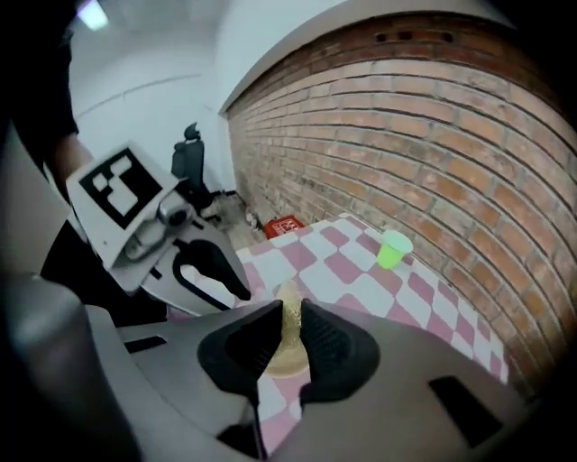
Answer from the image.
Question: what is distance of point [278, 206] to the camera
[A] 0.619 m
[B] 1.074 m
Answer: [B] 1.074 m

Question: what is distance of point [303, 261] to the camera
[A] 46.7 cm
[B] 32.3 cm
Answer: [B] 32.3 cm

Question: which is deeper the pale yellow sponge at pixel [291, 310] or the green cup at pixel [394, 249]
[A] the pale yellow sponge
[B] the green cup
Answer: [B] the green cup

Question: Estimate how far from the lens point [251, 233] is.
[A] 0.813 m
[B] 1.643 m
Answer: [B] 1.643 m

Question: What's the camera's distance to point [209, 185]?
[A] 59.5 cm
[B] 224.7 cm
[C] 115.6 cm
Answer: [B] 224.7 cm

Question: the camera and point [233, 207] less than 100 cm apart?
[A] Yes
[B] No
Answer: [B] No

